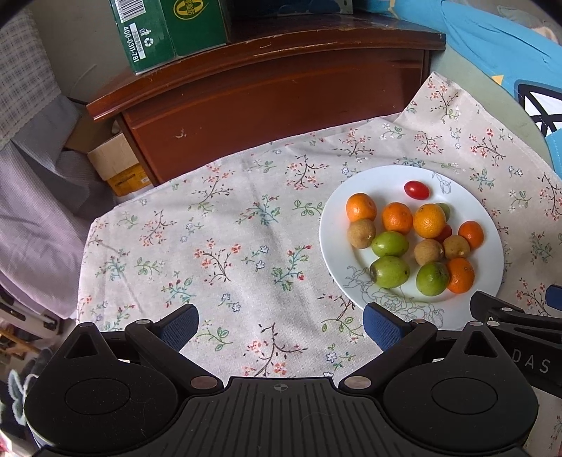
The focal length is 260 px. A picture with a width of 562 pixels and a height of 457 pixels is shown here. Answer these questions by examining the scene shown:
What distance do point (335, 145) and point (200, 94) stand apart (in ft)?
0.646

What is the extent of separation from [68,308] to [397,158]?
710mm

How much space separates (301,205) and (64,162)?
17.39 inches

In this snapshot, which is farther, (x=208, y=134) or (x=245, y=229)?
(x=208, y=134)

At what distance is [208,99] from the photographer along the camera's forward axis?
27.5cm

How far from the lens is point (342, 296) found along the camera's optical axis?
23.0cm

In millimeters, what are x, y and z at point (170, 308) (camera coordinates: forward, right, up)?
(245, -114, -67)

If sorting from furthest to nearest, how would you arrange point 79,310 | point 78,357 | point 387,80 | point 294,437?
point 387,80
point 79,310
point 78,357
point 294,437

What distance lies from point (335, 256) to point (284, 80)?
0.731 feet

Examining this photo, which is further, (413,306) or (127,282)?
(127,282)

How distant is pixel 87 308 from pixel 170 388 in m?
0.290

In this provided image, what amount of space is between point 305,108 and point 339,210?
16.1 cm

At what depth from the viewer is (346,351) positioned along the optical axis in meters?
0.201

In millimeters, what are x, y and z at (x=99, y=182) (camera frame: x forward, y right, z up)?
(438, -377, 125)

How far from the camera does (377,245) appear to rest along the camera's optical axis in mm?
224

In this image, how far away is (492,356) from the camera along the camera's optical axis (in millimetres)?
61

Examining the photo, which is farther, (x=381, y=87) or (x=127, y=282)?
(x=381, y=87)

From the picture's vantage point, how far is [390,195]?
280 millimetres

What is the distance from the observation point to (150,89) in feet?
0.752

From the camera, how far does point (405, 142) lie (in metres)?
0.332

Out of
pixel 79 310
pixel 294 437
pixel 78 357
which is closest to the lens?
pixel 294 437

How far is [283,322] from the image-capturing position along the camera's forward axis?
0.221 meters

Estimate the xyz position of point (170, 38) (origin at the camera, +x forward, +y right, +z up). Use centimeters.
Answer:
(19.5, -11.7, 21.5)
